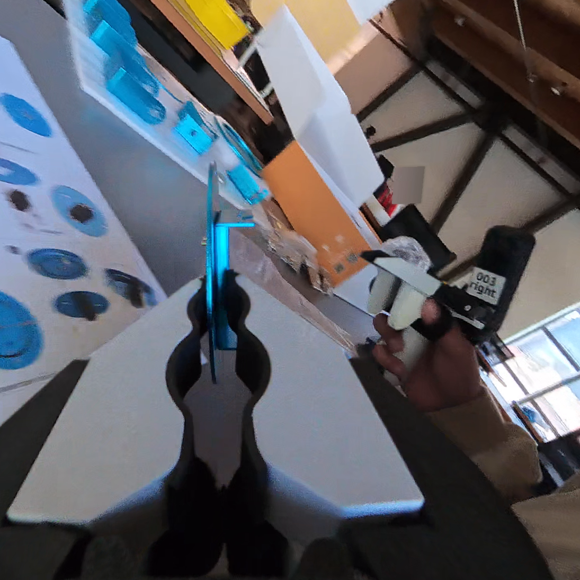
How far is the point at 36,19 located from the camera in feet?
1.253

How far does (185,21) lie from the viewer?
120.2 cm

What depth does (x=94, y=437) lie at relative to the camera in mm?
70

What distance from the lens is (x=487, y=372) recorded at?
4.301 m

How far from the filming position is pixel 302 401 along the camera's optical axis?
8.5 cm

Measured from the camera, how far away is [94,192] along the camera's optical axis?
285mm

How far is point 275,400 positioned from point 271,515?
0.021 m

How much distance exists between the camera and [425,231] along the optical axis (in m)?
2.605

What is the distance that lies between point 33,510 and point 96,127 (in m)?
0.364

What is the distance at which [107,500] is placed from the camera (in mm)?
60

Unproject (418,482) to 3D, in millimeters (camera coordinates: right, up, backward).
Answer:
(20, -31, -71)

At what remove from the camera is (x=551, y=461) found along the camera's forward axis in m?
2.216

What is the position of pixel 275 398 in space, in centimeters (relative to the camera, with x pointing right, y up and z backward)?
(-0.4, -2.2, -8.4)

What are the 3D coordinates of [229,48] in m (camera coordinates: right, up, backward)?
(-0.255, 0.901, -1.653)
